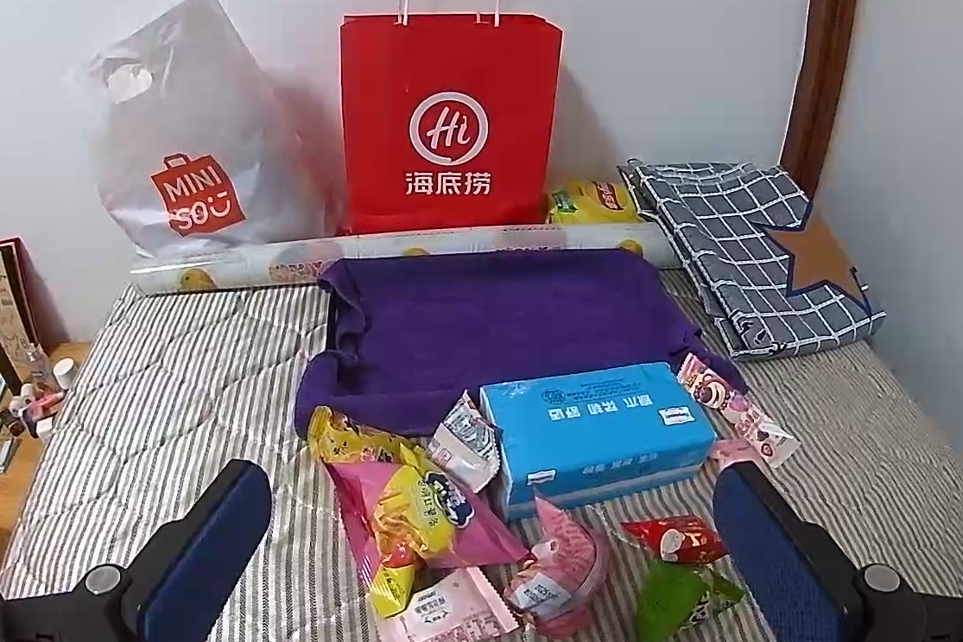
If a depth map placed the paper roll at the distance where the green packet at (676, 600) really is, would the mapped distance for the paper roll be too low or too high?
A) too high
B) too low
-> B) too low
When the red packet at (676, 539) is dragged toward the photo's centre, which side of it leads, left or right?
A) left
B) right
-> A) left
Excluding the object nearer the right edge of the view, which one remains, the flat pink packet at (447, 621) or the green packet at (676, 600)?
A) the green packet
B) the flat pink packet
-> B) the flat pink packet
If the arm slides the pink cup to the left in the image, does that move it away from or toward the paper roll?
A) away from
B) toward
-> B) toward
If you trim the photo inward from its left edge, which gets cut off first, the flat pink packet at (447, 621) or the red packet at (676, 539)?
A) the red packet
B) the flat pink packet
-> B) the flat pink packet
